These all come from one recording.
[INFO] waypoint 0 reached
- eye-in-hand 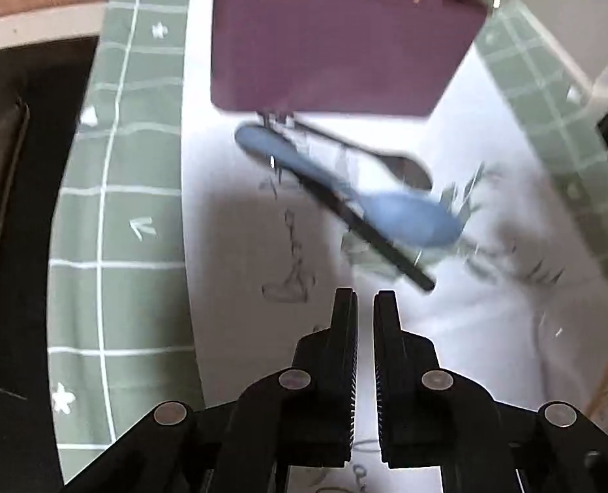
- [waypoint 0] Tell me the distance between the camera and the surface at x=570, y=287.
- 0.250 m
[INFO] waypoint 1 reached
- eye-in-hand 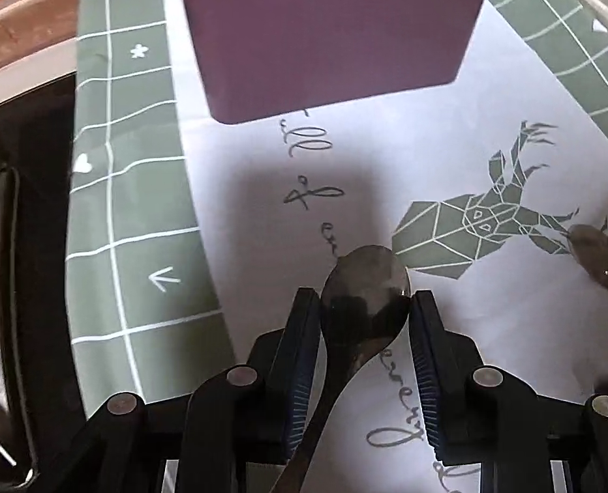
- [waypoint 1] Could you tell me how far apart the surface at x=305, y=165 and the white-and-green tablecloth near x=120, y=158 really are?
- 0.115 m
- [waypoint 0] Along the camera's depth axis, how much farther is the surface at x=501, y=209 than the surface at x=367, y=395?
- 0.078 m
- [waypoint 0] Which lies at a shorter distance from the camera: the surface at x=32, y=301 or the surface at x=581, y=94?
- the surface at x=32, y=301
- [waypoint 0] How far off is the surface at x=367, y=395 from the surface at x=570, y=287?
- 0.176 m
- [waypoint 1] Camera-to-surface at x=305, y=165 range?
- 0.229 m
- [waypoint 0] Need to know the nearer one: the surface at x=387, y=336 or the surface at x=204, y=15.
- the surface at x=387, y=336
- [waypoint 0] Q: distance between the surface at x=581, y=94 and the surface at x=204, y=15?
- 0.378 m
